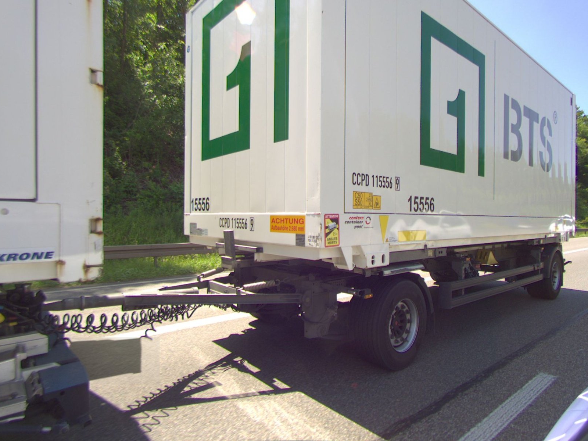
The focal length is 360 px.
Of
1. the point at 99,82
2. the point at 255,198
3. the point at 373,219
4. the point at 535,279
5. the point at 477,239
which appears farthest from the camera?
the point at 535,279

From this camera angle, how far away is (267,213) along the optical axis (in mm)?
3854

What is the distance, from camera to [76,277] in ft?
26.1

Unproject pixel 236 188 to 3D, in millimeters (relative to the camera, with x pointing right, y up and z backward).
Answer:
(-682, 367, -4359)

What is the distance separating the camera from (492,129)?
4811 millimetres

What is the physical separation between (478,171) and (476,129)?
19.7 inches

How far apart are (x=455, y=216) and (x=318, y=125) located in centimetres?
204

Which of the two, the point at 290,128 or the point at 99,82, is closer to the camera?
the point at 99,82

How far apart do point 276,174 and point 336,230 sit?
101 cm

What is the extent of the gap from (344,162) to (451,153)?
173 centimetres

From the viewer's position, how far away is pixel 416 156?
12.0 feet

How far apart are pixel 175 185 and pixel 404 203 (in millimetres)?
2298

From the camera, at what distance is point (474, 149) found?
444cm

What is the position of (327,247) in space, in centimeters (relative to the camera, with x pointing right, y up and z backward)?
(29, -22, -319)

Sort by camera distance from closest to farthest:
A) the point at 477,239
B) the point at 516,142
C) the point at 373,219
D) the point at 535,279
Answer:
1. the point at 373,219
2. the point at 477,239
3. the point at 516,142
4. the point at 535,279

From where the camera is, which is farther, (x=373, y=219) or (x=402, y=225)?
(x=402, y=225)

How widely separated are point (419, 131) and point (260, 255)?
205cm

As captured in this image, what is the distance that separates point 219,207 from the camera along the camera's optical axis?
15.4ft

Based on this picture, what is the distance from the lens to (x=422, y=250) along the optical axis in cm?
384

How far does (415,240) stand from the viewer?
11.9 feet

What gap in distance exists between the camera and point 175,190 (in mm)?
2053

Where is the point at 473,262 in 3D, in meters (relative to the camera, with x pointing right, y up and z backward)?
(2.49, -0.57, -5.05)

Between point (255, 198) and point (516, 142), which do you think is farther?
point (516, 142)
